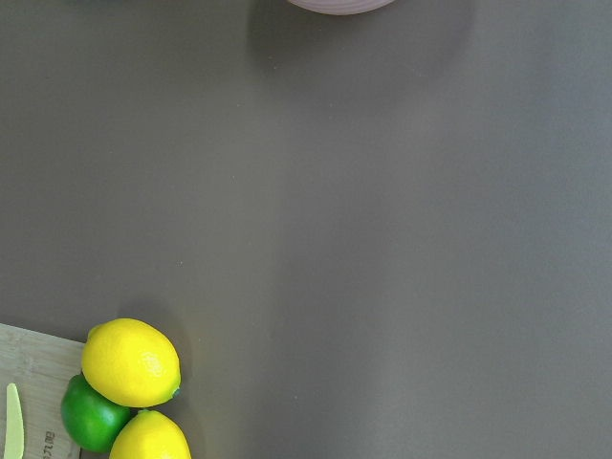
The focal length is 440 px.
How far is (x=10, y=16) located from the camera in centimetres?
50.6

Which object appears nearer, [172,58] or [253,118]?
[253,118]

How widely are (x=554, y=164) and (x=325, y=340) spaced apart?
8.92 inches

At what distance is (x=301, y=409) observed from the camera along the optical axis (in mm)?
369

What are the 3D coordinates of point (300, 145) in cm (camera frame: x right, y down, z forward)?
(-0.6, -7.3, 39.3)

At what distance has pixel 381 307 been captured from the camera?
0.360 m

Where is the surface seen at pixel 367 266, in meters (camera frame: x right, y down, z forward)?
(0.050, 0.032, 0.367)

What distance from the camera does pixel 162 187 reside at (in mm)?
427

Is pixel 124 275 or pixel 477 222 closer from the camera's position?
pixel 477 222

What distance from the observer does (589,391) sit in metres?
0.315

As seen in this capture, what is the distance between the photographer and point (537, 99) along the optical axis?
1.131 feet

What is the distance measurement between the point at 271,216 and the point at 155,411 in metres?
0.198

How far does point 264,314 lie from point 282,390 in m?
0.066

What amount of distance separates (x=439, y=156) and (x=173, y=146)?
248 mm

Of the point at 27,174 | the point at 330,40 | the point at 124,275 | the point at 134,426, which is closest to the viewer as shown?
the point at 134,426

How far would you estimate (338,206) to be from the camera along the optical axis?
1.243 ft

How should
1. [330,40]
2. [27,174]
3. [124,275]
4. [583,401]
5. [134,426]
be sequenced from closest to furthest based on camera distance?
1. [583,401]
2. [134,426]
3. [330,40]
4. [124,275]
5. [27,174]

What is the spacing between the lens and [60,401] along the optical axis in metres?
0.418

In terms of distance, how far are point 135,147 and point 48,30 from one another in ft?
0.617

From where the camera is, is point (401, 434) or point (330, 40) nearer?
point (401, 434)

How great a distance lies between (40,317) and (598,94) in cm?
54.2

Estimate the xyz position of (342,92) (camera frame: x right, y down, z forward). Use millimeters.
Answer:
(31, -119, 388)

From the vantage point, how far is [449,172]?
0.357m
